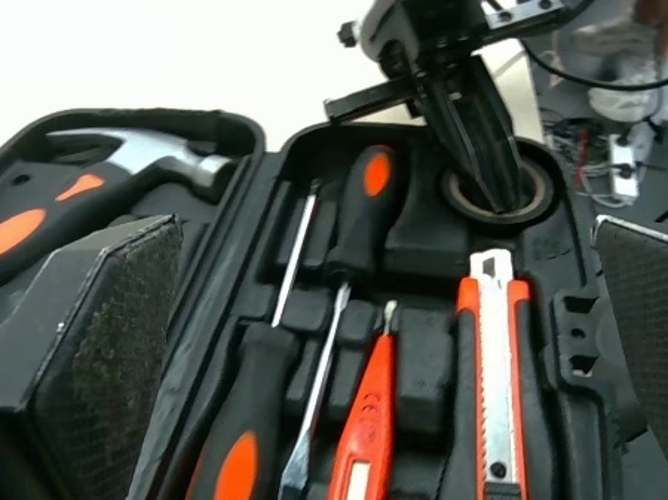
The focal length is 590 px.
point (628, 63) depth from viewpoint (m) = 1.365
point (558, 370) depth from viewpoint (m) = 0.195
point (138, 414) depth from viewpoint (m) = 0.077
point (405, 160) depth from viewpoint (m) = 0.287
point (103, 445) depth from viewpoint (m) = 0.067
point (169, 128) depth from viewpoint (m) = 0.311
